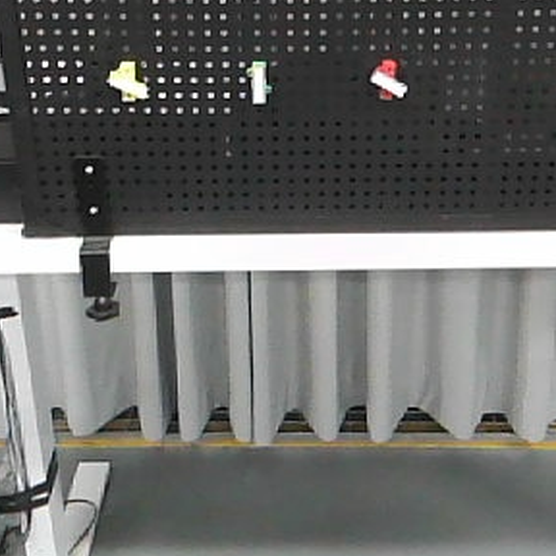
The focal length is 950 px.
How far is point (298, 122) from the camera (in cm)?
95.1
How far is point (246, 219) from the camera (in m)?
1.012
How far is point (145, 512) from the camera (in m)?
1.828
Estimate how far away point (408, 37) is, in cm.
92.1
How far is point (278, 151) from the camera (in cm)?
97.8
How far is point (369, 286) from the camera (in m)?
1.873
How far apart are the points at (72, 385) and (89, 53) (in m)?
1.188
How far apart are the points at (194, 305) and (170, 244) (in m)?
0.853
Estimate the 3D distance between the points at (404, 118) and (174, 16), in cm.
24.9
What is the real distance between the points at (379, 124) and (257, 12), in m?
0.167
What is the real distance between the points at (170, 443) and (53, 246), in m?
1.118
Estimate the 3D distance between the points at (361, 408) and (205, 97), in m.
1.216
